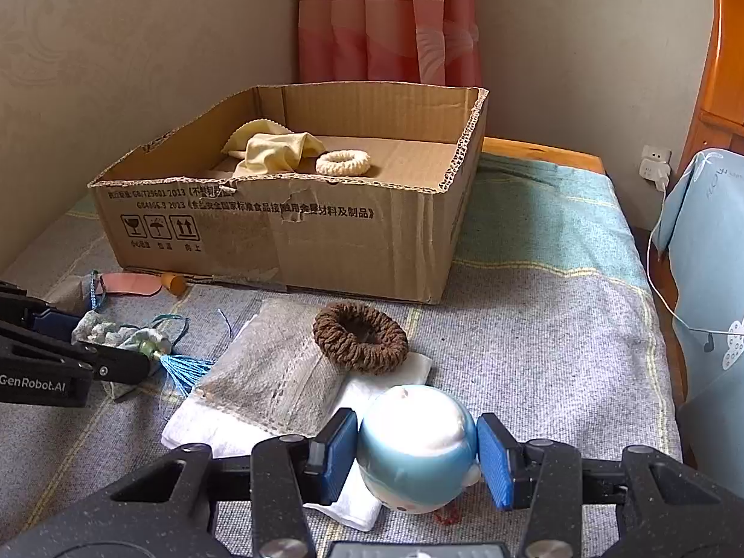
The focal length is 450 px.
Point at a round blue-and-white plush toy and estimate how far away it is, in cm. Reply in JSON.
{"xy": [418, 435], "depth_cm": 12.9}
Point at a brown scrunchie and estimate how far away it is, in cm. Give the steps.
Pixel: (357, 336)
Opposite edges: (313, 328), (408, 347)
Size in the image = sqrt((408 - 313)**2 + (347 - 328)**2) = 97 px
Actual size ~ 4.8 cm
Depth = focal length * actual size / size in the image = 450 * 4.8 / 97 = 22.3 cm
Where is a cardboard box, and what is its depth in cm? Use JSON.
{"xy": [380, 233], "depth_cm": 23.3}
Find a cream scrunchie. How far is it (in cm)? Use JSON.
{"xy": [340, 162], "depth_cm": 35.7}
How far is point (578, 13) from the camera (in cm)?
92.1
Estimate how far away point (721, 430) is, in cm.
57.6
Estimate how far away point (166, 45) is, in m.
0.466
